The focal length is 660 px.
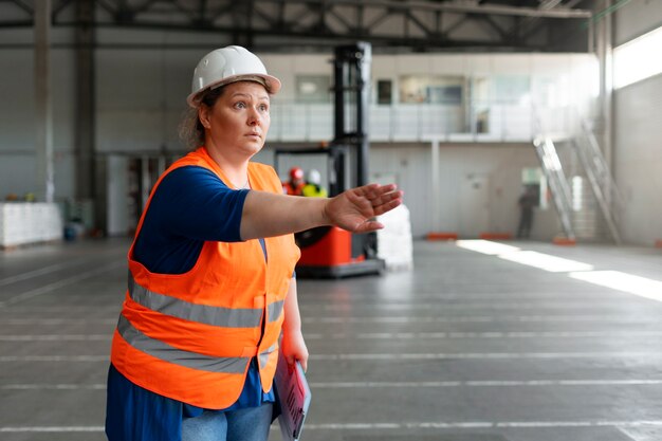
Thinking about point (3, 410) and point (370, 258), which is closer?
point (3, 410)

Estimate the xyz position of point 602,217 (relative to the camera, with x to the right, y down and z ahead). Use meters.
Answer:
(9.62, -0.11, 23.52)

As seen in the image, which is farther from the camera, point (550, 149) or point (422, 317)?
point (550, 149)

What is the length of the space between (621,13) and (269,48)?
46.5ft

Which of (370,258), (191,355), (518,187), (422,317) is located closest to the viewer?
(191,355)

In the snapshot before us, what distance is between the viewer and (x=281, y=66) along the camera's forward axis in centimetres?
2606

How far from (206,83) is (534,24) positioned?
100.0 feet

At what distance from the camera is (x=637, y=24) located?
21.8 metres

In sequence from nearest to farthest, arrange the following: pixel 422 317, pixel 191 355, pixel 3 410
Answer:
1. pixel 191 355
2. pixel 3 410
3. pixel 422 317

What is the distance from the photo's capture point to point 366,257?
13.7 meters

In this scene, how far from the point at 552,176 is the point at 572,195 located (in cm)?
144

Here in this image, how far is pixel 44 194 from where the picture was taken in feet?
79.1

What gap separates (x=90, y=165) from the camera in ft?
97.6

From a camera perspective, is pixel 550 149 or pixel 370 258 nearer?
pixel 370 258

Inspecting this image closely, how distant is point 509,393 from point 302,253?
8.24m

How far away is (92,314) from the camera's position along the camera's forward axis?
8.80 meters

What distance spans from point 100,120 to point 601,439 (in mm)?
28838

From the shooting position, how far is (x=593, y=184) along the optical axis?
77.1ft

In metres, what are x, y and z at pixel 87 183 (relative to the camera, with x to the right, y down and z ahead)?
(-10.96, -1.66, 29.81)

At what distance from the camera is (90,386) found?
5.34 metres

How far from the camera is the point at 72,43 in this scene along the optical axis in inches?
1161

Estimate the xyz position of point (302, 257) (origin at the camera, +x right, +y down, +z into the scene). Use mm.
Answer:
(-545, 720, 12891)

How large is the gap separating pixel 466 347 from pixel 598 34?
71.8ft
